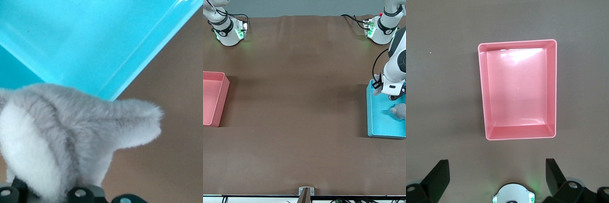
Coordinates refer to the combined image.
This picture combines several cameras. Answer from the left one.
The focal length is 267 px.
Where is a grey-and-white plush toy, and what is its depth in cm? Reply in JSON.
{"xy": [64, 141], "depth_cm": 12.5}
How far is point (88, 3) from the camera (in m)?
0.342
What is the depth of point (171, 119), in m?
0.355
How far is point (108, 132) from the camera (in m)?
0.134
